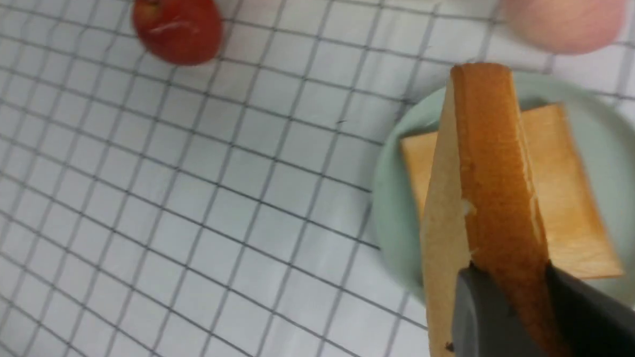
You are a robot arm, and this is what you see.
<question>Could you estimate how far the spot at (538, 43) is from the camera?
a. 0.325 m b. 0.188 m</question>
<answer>a</answer>
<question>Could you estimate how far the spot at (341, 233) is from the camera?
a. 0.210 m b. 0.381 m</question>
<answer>b</answer>
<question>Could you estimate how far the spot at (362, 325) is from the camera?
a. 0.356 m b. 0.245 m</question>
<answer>a</answer>
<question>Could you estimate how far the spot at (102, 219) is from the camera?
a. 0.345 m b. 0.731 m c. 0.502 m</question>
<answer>c</answer>
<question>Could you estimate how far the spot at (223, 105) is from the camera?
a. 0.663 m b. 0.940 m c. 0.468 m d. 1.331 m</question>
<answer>c</answer>
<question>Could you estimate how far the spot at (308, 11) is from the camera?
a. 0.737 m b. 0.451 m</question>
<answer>b</answer>
